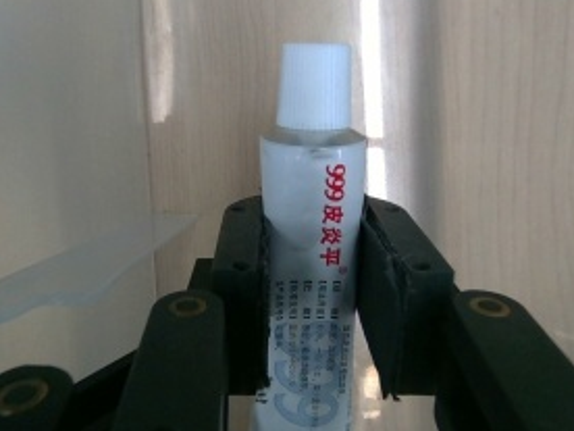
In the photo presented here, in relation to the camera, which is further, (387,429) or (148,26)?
(387,429)

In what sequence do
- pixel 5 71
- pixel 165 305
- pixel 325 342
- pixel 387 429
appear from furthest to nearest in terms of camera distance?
pixel 387 429
pixel 5 71
pixel 325 342
pixel 165 305

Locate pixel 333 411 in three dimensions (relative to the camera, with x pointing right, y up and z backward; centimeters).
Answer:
(1.0, -4.1, -9.6)

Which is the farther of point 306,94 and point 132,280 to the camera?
point 132,280

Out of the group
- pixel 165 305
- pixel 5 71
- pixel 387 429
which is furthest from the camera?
pixel 387 429

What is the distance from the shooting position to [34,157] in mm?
146

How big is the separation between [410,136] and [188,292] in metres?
0.102

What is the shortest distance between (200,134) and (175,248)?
0.129 feet

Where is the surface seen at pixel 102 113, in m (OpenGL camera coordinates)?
(-0.060, 0.033, -0.145)

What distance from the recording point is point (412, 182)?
152 millimetres

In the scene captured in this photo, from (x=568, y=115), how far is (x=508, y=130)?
0.020m

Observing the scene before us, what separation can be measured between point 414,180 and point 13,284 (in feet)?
0.456

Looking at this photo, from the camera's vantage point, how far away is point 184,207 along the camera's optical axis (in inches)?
5.90

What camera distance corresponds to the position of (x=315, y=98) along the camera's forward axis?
89 mm

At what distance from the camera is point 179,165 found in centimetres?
14.8

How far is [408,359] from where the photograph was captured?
0.255 feet

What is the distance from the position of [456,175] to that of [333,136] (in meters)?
0.078

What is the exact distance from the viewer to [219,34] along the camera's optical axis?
0.470 feet

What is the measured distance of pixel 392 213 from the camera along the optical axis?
0.097m

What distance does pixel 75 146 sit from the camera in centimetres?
14.6

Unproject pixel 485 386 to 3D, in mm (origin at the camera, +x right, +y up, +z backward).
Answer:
(26, -22, -60)

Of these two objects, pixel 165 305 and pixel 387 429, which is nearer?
pixel 165 305

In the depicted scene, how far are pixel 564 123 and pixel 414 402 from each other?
0.108 m
